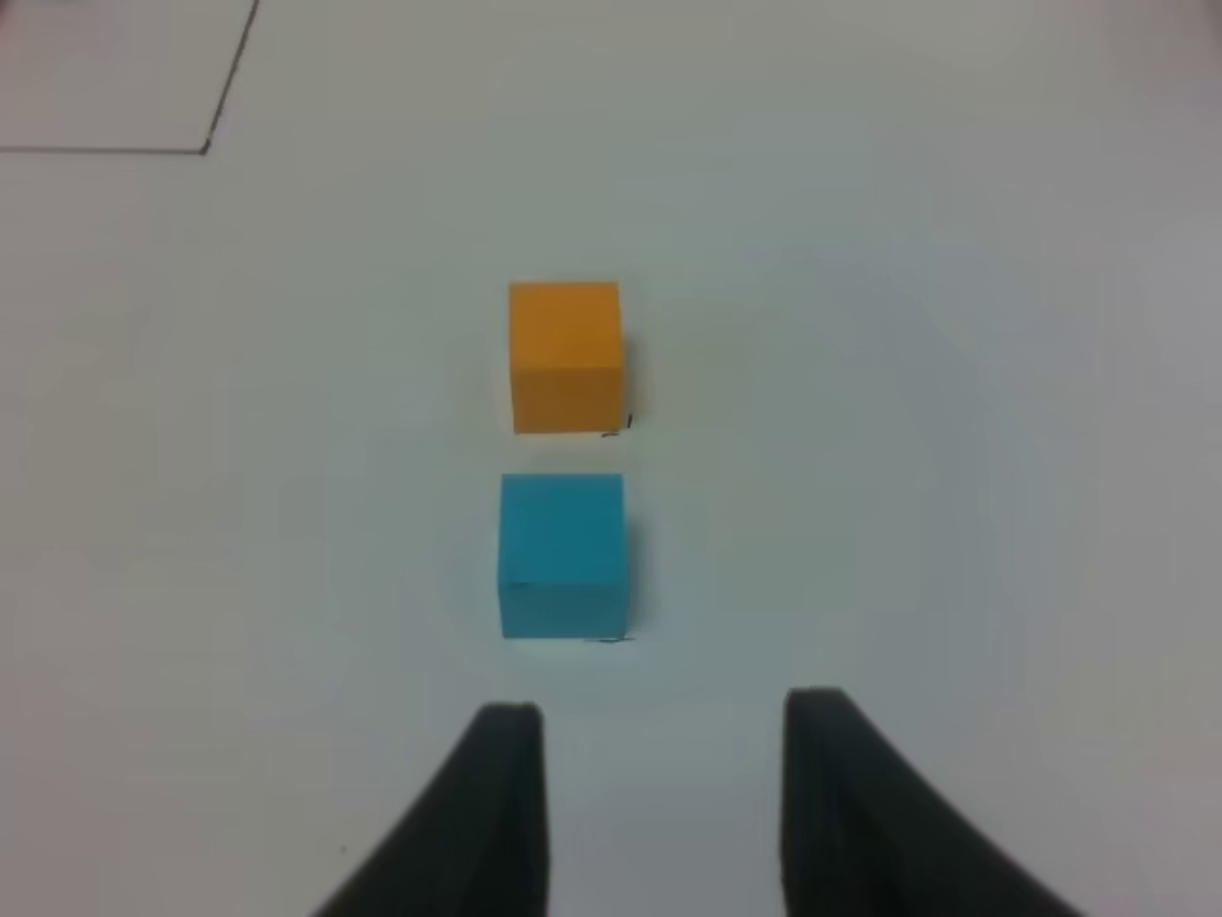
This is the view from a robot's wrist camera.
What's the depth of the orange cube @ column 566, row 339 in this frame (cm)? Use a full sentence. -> The orange cube @ column 566, row 339 is at a depth of 41.5 cm.
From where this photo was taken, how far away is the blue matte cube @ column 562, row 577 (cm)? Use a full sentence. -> The camera sees the blue matte cube @ column 562, row 577 at a depth of 36.1 cm.
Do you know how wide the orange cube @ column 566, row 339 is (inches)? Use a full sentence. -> The true width of the orange cube @ column 566, row 339 is 1.6 in.
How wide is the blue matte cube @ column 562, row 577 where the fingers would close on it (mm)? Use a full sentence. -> The blue matte cube @ column 562, row 577 is roughly 40 mm across.
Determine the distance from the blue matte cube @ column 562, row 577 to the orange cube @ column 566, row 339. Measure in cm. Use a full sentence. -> The real-world distance between the blue matte cube @ column 562, row 577 and the orange cube @ column 566, row 339 is approximately 9.6 cm.
